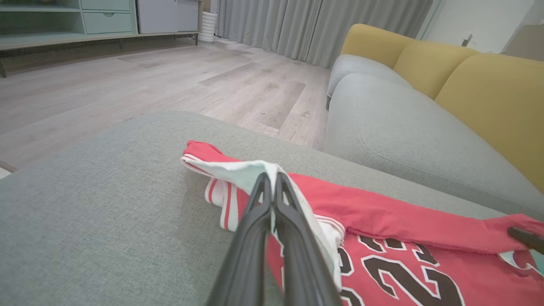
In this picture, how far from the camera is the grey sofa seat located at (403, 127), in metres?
Roughly 0.604 m.
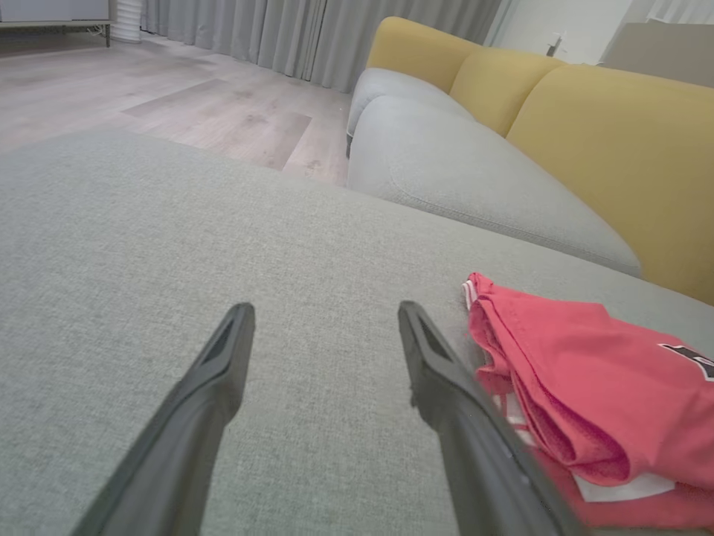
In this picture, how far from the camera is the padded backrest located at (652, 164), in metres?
Roughly 0.864 m.
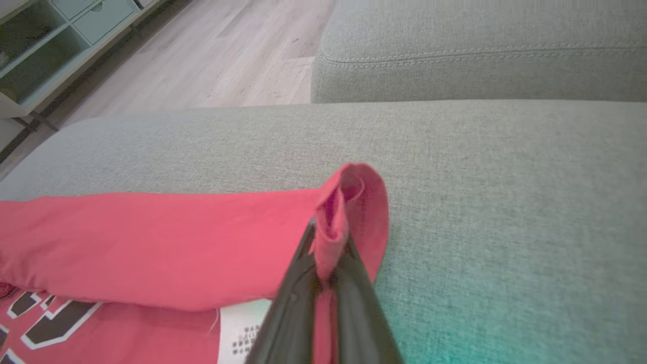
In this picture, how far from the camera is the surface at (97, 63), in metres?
Roughly 1.697 m.
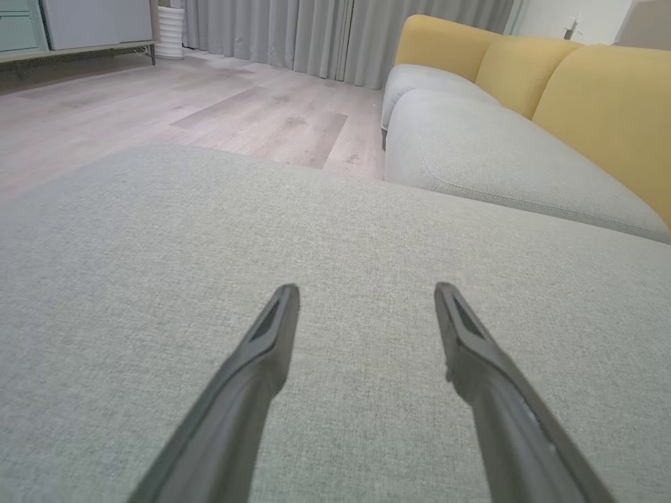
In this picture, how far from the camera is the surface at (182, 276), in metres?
Roughly 0.247 m.
